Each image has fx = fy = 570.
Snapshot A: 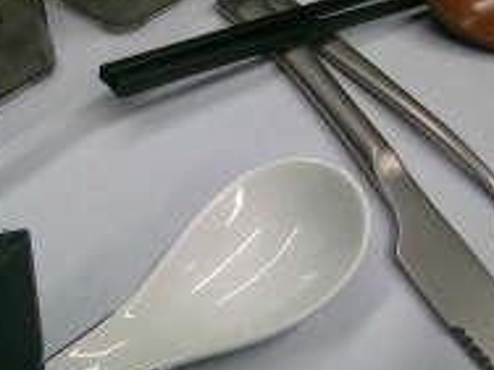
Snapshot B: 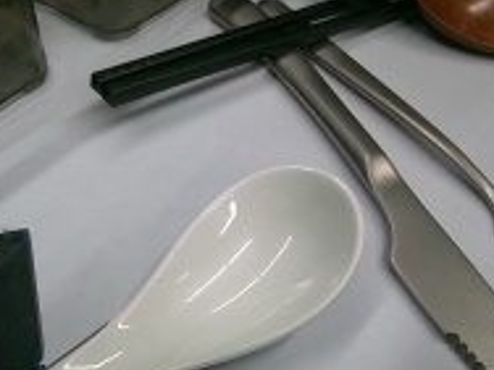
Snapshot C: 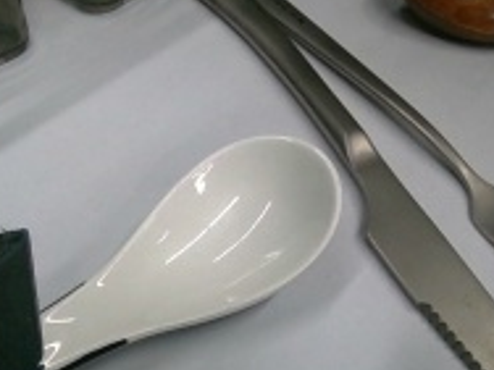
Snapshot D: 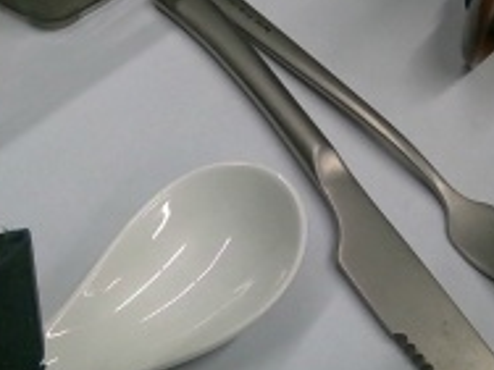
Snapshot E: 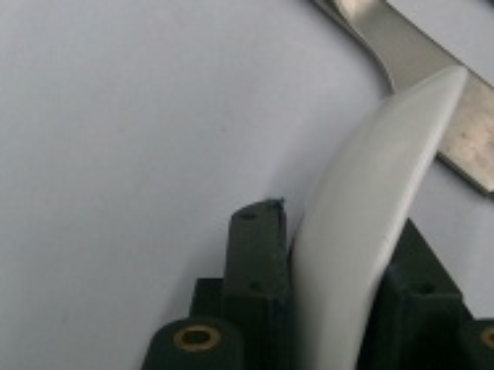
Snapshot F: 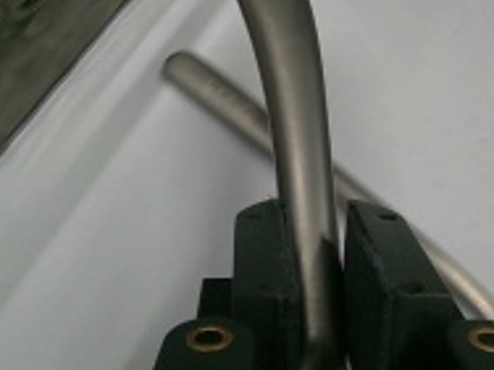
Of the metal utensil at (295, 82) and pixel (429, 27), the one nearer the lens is the metal utensil at (295, 82).
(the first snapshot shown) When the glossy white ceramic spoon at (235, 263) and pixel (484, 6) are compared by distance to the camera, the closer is the glossy white ceramic spoon at (235, 263).
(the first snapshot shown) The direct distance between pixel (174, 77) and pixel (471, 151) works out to 4.0 in.
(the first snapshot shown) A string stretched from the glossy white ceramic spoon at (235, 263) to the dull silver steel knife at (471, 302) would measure 2.5 in.
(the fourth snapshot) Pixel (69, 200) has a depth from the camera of 6.4 in.
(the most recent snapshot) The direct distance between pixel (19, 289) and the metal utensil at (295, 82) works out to 3.6 in.
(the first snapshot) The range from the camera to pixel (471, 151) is 7.2 in.
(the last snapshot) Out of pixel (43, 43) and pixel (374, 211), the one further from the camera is pixel (43, 43).
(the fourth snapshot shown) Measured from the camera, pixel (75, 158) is 6.8 in away.
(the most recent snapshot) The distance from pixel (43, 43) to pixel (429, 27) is 5.0 in.
